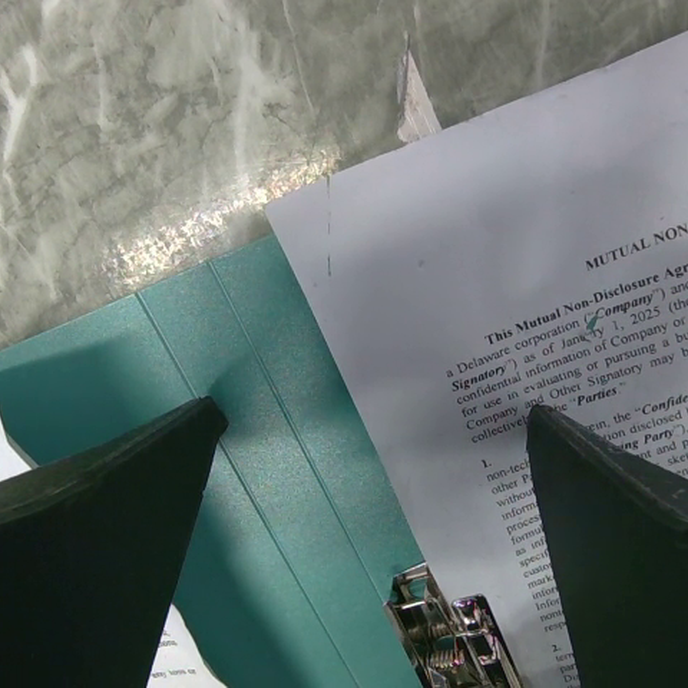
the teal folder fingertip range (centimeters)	5
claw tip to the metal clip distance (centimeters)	8
